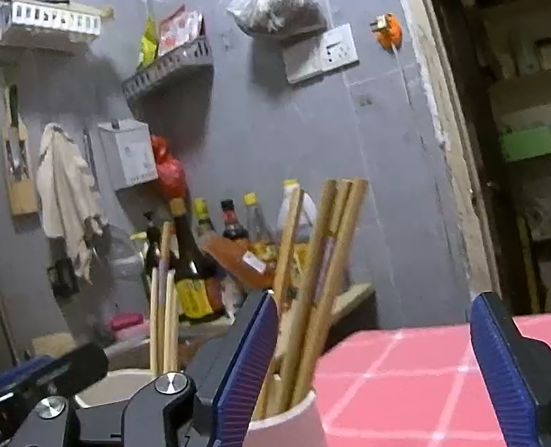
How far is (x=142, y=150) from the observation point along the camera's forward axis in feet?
3.459

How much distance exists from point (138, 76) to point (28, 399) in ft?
3.479

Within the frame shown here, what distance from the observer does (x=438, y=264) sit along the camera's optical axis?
825 millimetres

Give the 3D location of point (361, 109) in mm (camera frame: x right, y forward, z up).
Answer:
(174, 856, 234)

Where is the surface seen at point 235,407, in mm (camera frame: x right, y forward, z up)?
(-10, 90, -41)

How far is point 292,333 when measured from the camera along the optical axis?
221mm

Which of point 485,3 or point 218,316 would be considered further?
point 485,3

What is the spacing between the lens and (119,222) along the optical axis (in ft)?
3.428

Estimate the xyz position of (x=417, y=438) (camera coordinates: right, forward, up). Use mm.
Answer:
(105, 305, -177)

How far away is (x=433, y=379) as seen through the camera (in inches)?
15.13

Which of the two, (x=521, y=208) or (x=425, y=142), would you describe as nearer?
(x=425, y=142)

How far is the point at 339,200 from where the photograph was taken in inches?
8.71

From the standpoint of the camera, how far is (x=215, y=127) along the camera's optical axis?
3.540ft

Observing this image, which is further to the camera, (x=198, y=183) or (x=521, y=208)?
(x=521, y=208)

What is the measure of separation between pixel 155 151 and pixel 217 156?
172 millimetres

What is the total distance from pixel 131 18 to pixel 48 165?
54.6 cm

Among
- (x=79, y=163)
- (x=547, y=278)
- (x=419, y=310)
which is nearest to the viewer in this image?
(x=419, y=310)

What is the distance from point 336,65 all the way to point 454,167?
328 millimetres

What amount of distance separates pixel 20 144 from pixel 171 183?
41.5 centimetres

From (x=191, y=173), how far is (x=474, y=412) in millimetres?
971

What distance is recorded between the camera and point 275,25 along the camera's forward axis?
2.786ft

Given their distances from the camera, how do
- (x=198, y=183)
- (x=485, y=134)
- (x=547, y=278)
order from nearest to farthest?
1. (x=198, y=183)
2. (x=485, y=134)
3. (x=547, y=278)

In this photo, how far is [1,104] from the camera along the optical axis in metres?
0.807
